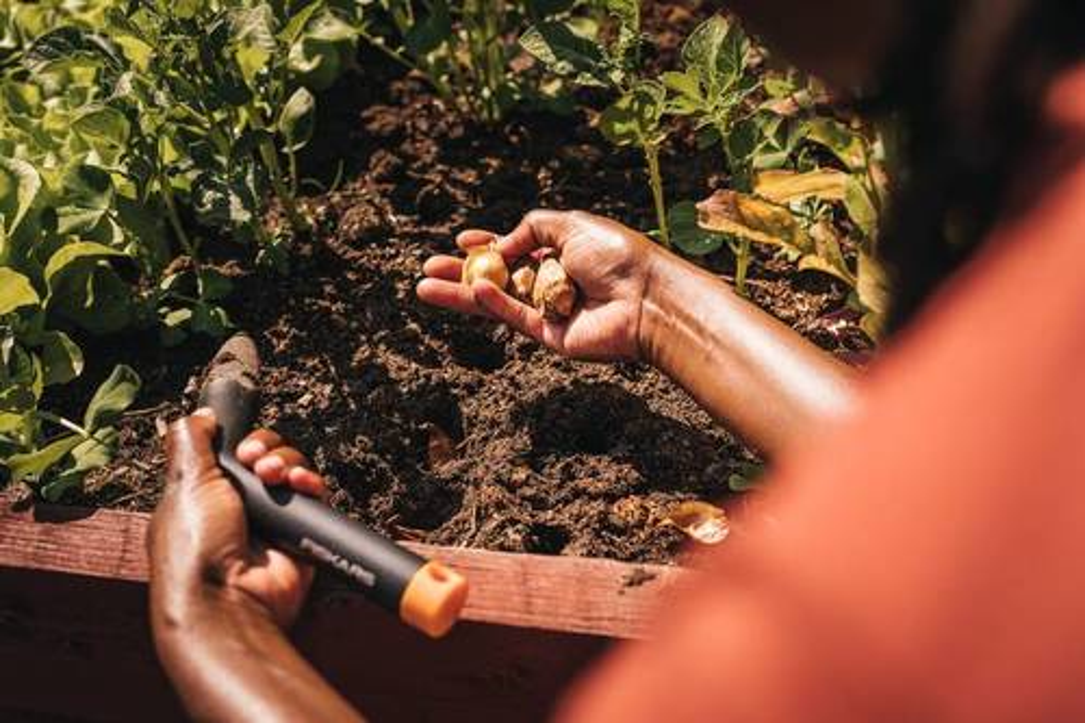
> The surface at (1055, 491): less than 0.3 m from camera?
1) Yes
2) No
2
> depth of the orange tool end cap
1) 1.20 m
2) 1.73 m
1
> How far would I have to move to get from the orange tool end cap seen at (432, 600) to the garden hand tool seen at (317, 519) in a straight line?
1) 0.15 m
2) 0.27 m
3) 0.05 m
4) 0.09 m
4
> please estimate depth for the garden hand tool
1) 0.56 m
2) 1.23 m
3) 0.83 m
4) 0.38 m
2
> Compute the norm of the vector from the surface at (111, 572) to the surface at (179, 9).
1) 0.36 m
2) 1.02 m
3) 0.61 m
1
> Guess how far the surface at (111, 572) is from the lens.
1) 1.33 m
2) 0.68 m
3) 0.35 m
4) 0.18 m
1
> How far from the camera would you say the surface at (179, 9) is?
1) 0.80 m
2) 1.41 m
2
> depth of the surface at (1060, 298)
1) 0.83 m
2) 3.73 m
3) 1.76 m
1
